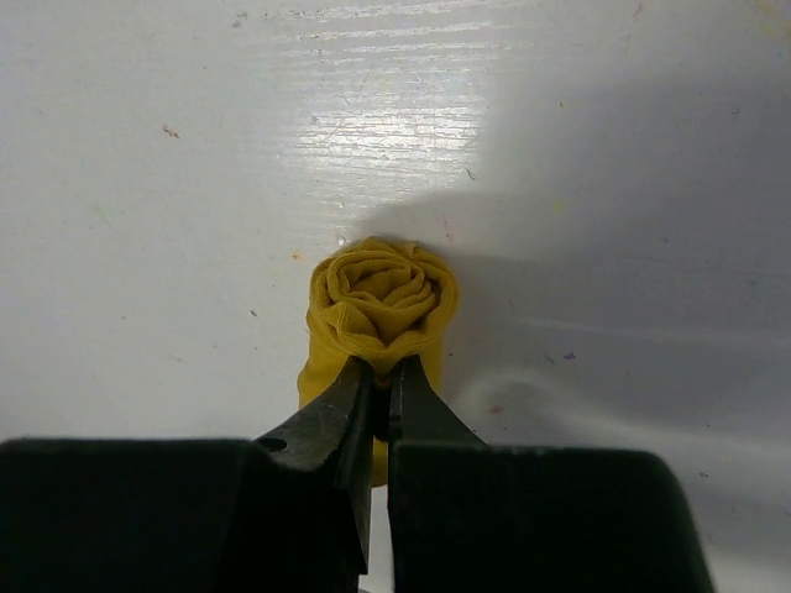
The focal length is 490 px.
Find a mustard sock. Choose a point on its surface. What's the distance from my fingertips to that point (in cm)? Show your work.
Where the fingertips would meet: at (388, 354), depth ≈ 14.9 cm
Mustard sock: at (383, 297), depth ≈ 14.7 cm
Forward = object depth − fingertip depth = 14.7 − 14.9 = -0.2 cm
Right of the fingertips ≈ -0.1 cm
Down from the fingertips ≈ -1.8 cm
Straight-line distance = √(forward² + right² + down²) = √((-0.2)² + (-0.1)² + (-1.8)²) = 1.8 cm
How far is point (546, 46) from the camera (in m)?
0.10
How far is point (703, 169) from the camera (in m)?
0.11
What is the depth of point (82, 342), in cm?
27.3
